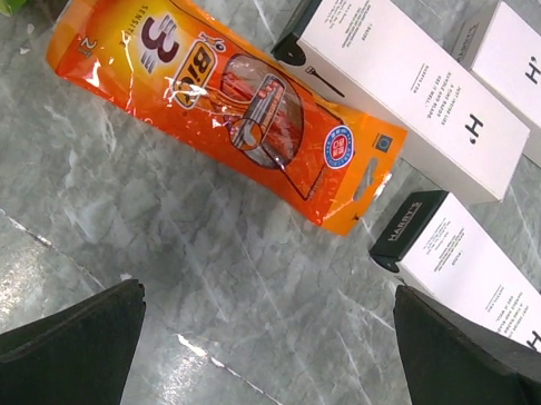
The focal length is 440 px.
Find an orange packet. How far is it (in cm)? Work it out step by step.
Location: (133, 40)
Endpoints: (71, 1), (384, 182)
Apparent size = √((384 − 71)² + (182 − 1)²) = 362 px
Actual size ≈ 18.6 cm
Depth = focal length × actual size ÷ apparent size = 440 × 18.6 ÷ 362 = 22.6 cm
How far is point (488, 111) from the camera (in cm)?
27.4
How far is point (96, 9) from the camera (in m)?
0.205
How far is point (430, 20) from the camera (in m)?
0.299
